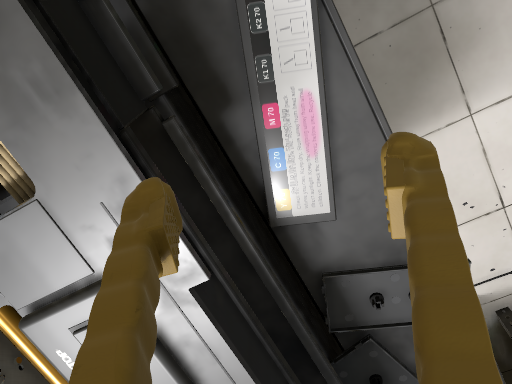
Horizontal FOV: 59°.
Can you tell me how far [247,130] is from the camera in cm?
36.9

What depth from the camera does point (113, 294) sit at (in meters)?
0.11

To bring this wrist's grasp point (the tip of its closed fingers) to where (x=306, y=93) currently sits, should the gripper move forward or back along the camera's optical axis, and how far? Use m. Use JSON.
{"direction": "forward", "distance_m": 0.171}

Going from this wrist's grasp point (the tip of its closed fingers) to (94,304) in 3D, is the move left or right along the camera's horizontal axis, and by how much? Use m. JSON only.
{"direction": "left", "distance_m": 0.047}

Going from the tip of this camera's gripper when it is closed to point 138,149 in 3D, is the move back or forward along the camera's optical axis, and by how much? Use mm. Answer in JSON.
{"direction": "forward", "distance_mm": 96}

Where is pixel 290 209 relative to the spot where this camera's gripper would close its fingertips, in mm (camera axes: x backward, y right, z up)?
(-211, 21, -17)

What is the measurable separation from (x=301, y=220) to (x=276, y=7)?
17.2 cm

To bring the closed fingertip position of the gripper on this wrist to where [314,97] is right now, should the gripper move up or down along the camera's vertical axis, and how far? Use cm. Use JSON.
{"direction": "up", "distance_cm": 7.0}

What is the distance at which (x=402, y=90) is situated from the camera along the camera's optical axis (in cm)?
111.1

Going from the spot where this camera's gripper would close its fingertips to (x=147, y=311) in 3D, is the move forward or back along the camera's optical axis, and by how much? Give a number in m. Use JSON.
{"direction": "back", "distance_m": 0.063}

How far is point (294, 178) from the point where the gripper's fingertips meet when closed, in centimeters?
20.1

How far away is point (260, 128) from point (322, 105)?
0.05 metres

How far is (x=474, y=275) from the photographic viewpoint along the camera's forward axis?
130.8 centimetres

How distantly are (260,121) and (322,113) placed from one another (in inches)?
1.92

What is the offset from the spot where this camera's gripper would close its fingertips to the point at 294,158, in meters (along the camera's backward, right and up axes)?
(-0.192, 0.023, 0.025)

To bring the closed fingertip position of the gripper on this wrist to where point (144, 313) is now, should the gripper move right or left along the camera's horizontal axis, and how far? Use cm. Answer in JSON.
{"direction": "left", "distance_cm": 3.5}

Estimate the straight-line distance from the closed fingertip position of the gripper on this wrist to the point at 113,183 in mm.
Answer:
102

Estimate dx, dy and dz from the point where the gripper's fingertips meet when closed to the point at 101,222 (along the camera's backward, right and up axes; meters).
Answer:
(-0.070, -0.092, -0.019)

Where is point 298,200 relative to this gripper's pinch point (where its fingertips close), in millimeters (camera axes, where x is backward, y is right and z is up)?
(-207, 28, -9)

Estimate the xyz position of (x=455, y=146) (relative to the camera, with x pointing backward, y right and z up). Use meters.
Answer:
(-1.159, 0.515, 0.117)
